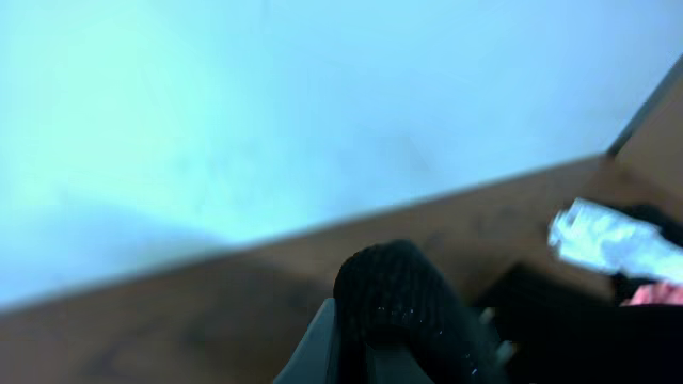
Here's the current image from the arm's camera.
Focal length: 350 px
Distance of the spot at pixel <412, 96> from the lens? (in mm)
445 mm.

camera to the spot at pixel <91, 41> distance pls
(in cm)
Close to 25.9 cm.

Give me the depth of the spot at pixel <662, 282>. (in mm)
I'd say 512 mm.

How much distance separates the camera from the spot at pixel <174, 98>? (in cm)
Approximately 31.1 cm.

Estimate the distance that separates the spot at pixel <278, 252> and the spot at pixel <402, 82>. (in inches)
I'd say 11.3 in.

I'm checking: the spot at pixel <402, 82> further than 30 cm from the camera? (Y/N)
Y.

